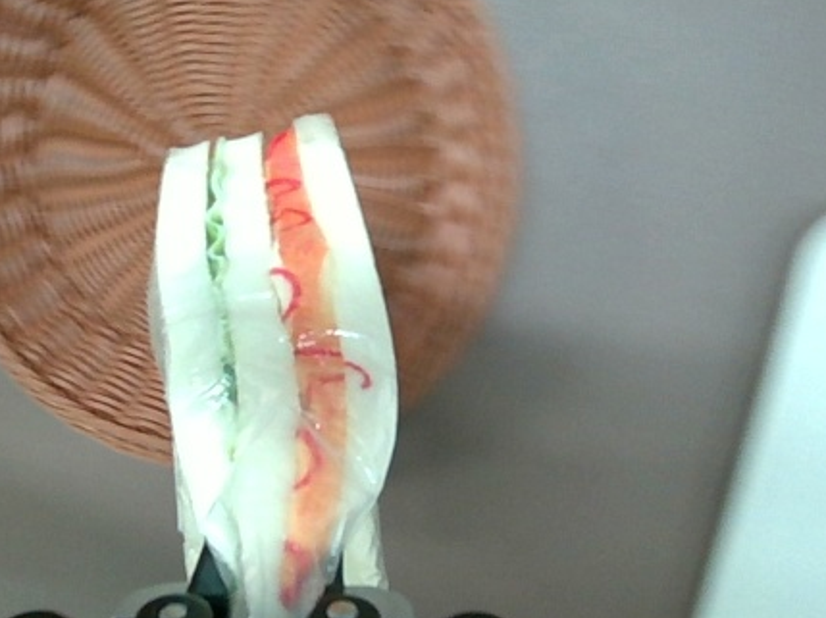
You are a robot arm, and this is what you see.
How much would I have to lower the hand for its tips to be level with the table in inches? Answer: ~9.6 in
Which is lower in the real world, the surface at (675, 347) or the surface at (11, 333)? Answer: the surface at (675, 347)
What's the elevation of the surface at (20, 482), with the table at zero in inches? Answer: ~0.0 in
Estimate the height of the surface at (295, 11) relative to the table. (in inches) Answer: ~0.6 in
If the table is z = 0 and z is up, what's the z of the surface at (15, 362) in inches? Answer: ~2.2 in
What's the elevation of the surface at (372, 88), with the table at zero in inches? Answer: ~0.6 in
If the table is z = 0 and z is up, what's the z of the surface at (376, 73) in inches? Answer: ~0.7 in
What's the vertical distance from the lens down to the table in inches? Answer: ~15.4 in
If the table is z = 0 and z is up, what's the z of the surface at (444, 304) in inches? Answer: ~2.0 in
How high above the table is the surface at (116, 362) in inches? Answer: ~1.0 in
